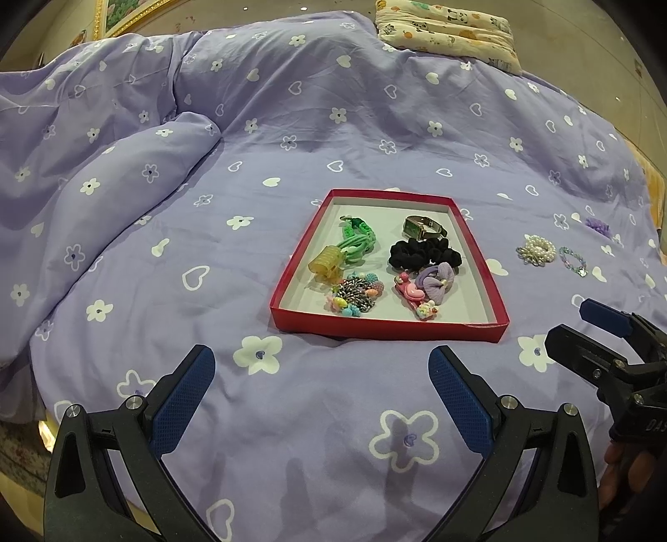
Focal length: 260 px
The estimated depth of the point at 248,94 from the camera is 0.556 m.
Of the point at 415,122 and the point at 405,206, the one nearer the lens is the point at 405,206.
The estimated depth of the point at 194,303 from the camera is 0.259 m.
